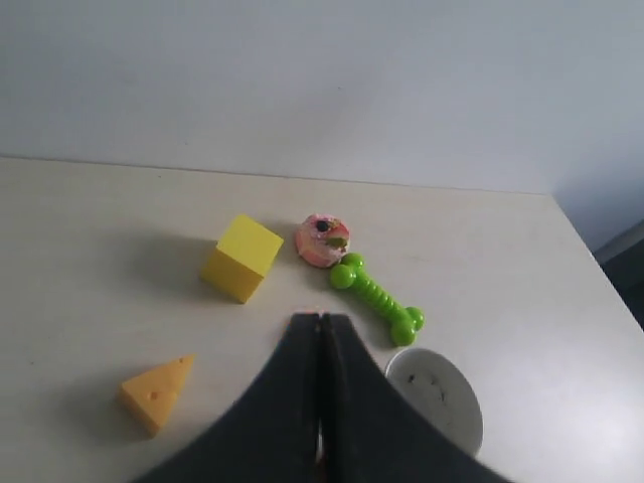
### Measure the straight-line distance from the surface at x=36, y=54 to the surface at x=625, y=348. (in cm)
93.8 centimetres

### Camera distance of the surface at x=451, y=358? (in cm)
65.1 centimetres

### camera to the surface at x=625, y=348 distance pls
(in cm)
84.4 centimetres

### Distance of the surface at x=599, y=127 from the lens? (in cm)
86.2 centimetres

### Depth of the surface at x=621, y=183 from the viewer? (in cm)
111.5 centimetres

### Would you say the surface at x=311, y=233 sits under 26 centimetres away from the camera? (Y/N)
N

